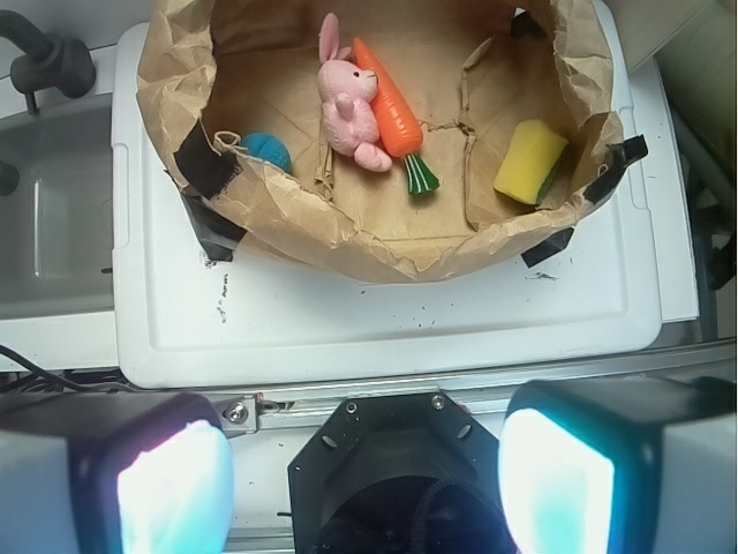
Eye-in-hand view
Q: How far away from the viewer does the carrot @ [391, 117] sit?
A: ~10.4 inches
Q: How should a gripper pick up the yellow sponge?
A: Squeeze it gently from two opposite sides, since it is likely soft, and lift it straight up.
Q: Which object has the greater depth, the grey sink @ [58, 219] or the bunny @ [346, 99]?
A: The grey sink
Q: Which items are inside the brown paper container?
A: Pink bunny, orange carrot, yellow sponge, blue ball
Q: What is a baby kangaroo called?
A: A joey
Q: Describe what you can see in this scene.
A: An open brown paper container with black tape on it sits on a white plastic surface and holds a few small, colourful objects. A grey basin with a dark faucet is on the left. Parts of the gripper, with two brightly glowing fingers, show along the bottom.
